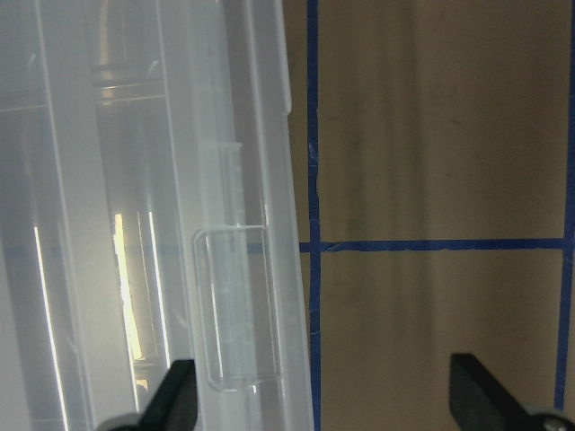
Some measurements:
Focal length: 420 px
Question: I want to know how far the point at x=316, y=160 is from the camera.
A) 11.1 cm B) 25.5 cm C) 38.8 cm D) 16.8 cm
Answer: C)

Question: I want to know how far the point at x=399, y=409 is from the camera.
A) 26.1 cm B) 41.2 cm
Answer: B)

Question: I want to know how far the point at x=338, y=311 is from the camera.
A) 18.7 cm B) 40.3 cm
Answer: B)

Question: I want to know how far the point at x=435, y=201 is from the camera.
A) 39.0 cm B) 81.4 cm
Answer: A)

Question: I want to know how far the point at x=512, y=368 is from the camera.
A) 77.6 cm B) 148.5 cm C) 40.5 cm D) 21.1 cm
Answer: C)

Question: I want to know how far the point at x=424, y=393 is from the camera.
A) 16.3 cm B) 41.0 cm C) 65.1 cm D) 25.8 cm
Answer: B)

